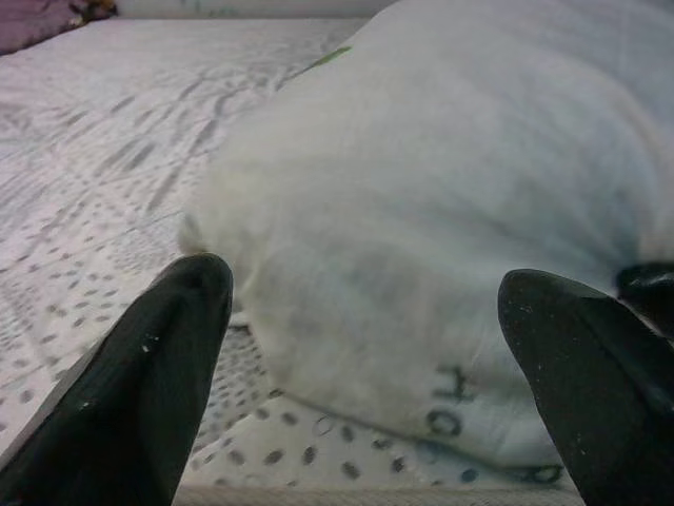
Which one's nearer, the surface at <636, 277> or the surface at <575, 412>? Reply in plain English.
Answer:
Going with the surface at <575, 412>.
Tell me how far into the scene the surface at <343, 259> sits, measured from the camera. Reply in plain English.
Answer:
It's roughly 7.2 inches from the lens.
Which one's further back, the surface at <615, 414> or the surface at <72, 324>? Reply in plain English.
Answer:
The surface at <72, 324> is farther.
